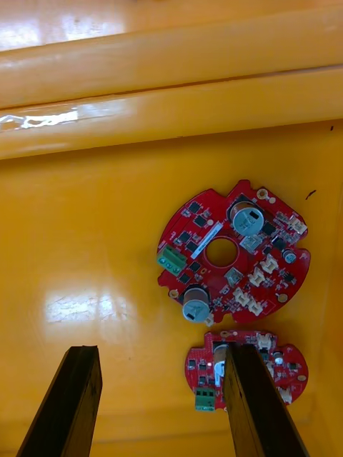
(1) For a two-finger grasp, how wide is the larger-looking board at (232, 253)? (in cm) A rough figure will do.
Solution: 9 cm
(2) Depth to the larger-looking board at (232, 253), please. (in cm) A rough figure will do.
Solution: 18 cm
